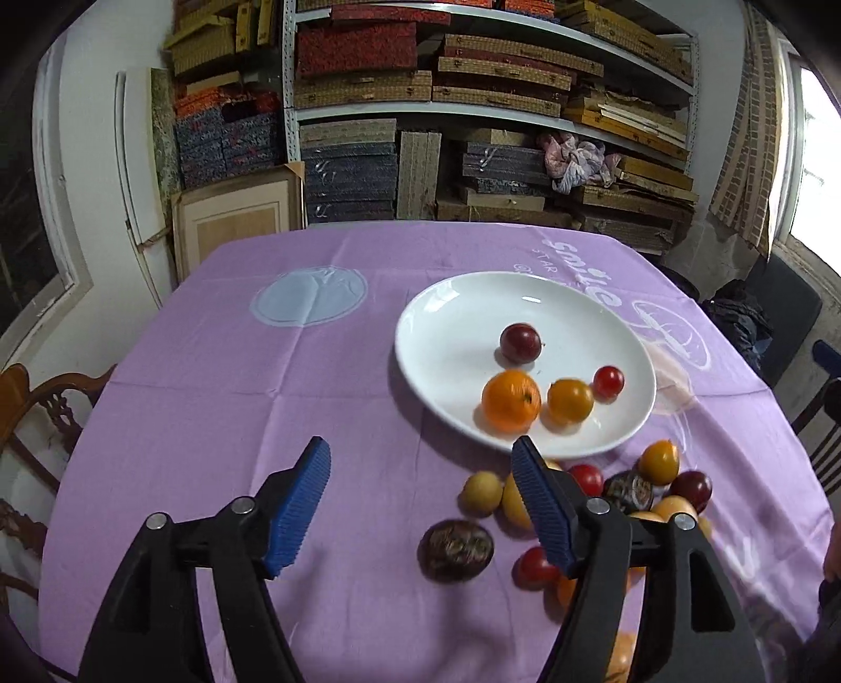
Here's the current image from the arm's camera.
**Question:** Need to know the nearer one: the red tomato near (588, 475) or the plate near (448, 354). Reply in plain English.
**Answer:** In the comparison between the red tomato near (588, 475) and the plate near (448, 354), the closer to the camera is the red tomato.

**Question:** Based on this photo, what's the distance between the plate near (448, 354) and the orange fruit near (512, 394)? Reply in plain English.
**Answer:** In the real scene, the plate near (448, 354) and the orange fruit near (512, 394) are separated by 9.9cm, point to point.

**Question:** Along the viewing direction, how far away is the orange fruit near (512, 394)? Reply in plain English.
**Answer:** The orange fruit near (512, 394) appears at a camera distance of 22.5cm.

**Question:** Width across the orange fruit near (512, 394), please. Reply in plain English.
**Answer:** The estimated width of the orange fruit near (512, 394) is 4.4cm.

